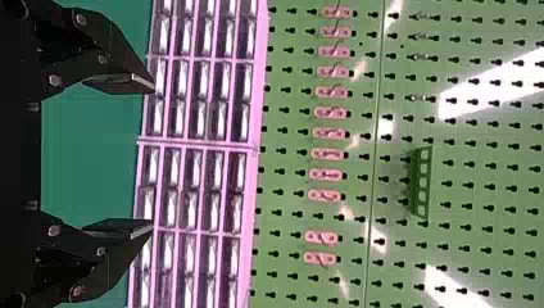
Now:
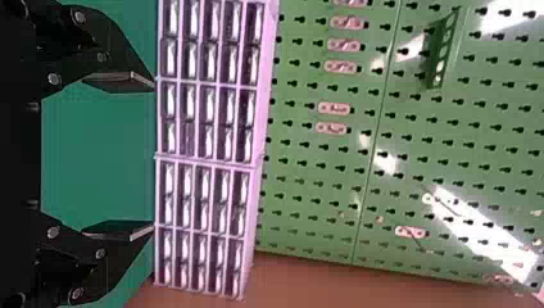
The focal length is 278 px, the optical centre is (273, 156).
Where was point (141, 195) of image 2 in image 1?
out of view
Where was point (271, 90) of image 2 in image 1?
[255, 219]
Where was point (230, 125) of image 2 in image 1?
[212, 275]
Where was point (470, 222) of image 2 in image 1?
out of view
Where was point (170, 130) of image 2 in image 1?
[143, 282]
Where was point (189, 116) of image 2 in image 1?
[166, 266]
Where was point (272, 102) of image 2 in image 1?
[256, 230]
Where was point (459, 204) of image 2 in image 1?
out of view
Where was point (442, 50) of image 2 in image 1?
[421, 180]
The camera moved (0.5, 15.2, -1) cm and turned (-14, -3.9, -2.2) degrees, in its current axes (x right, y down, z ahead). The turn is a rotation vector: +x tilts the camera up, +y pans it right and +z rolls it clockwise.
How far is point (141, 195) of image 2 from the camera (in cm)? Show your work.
In image 1: out of view, so can't triangulate
Depth: about 58.2 cm
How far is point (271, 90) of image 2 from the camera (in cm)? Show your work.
In image 1: (255, 219)
Lens distortion: small
Without the rotation = (255, 219) rotated by (14, 3.9, 2.2) degrees = (273, 150)
Parallax in y = 150 - 90 = 60 px
Pixels from centre = 150 - 156 = -6 px
Depth = (focal length * move down - pixels from centre * move ahead) / parallax = (278 * 15.2 - (-6) * (-1)) / 60 = (4225.6 - 6) / 60 = 4219.6 / 60 = 70.3 cm
